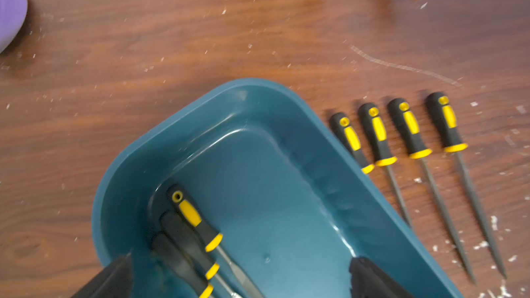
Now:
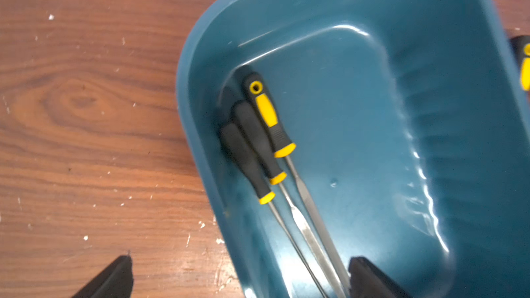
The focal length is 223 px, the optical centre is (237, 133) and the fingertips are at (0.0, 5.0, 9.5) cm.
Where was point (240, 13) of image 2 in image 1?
[146, 151]
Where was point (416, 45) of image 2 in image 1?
[288, 133]
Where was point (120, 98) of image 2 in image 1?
[62, 237]
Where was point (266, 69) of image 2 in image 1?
[187, 176]
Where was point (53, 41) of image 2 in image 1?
out of view
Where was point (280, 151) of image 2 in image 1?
[209, 245]
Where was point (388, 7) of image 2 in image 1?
[260, 113]
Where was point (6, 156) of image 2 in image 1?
out of view
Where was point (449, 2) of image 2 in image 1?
[290, 111]
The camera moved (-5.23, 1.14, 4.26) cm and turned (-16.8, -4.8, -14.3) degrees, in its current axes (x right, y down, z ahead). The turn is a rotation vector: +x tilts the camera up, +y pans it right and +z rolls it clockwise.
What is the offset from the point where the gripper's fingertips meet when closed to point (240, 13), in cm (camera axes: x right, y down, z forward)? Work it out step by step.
In image 1: (146, 151)
Lens distortion: small
Corrected for the turn = (146, 151) rotated by (16.8, 4.8, 14.3) degrees = (171, 65)
Parallax in x = 171 - 240 = -69 px
Pixels from centre = 171 - 237 = -66 px
Depth = (focal length * move right - pixels from centre * move ahead) / parallax = (223 * (-5.23) - (-66) * 4.26) / (-69) = (-1166.29 - (-281.16)) / (-69) = -885.13 / (-69) = 12.8 cm
Right of the camera: about 0.2 cm
Down from the camera: about -6.4 cm
Offset = (right, down, depth) - fingertips = (0.2, -6.4, 12.8) - (0.0, 5.0, 9.5) = (0.2, -11.4, 3.3) cm
Would closing now pinch that exact spot? no
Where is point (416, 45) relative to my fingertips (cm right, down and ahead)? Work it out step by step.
In image 1: (288, 133)
Lens distortion: small
Corrected for the turn = (288, 133) rotated by (16.8, 4.8, 14.3) degrees = (317, 82)
Parallax in x = 317 - 416 = -99 px
Pixels from centre = 317 - 237 = 80 px
Depth = (focal length * move right - pixels from centre * move ahead) / parallax = (223 * (-5.23) - 80 * 4.26) / (-99) = (-1166.29 - 340.8) / (-99) = -1507.09 / (-99) = 15.2 cm
Right of the camera: about 12.2 cm
Down from the camera: about -5.7 cm
Offset = (right, down, depth) - fingertips = (12.2, -5.7, 15.2) - (0.0, 5.0, 9.5) = (12.2, -10.7, 5.7) cm
Would closing now pinch that exact spot? no
